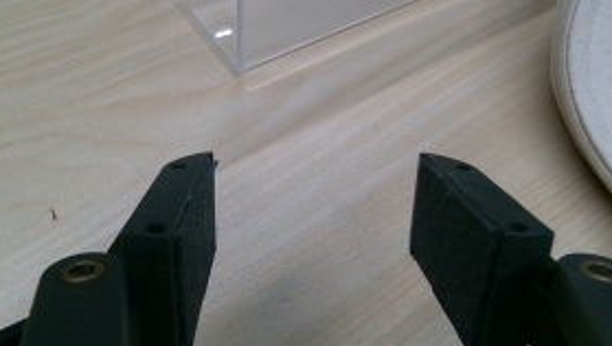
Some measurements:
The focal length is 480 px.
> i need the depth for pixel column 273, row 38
Approx. 16.5 centimetres
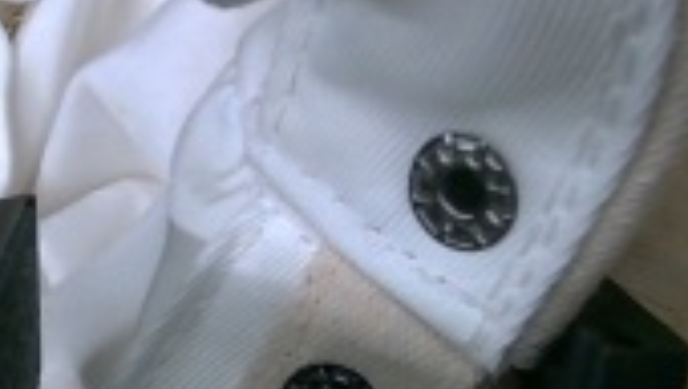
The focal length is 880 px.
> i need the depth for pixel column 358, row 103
Approx. 9.5 centimetres
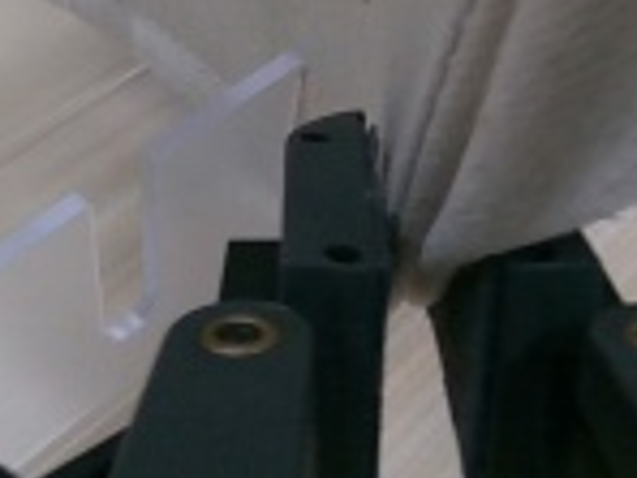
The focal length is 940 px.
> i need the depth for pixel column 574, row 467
Approx. 8.5 centimetres
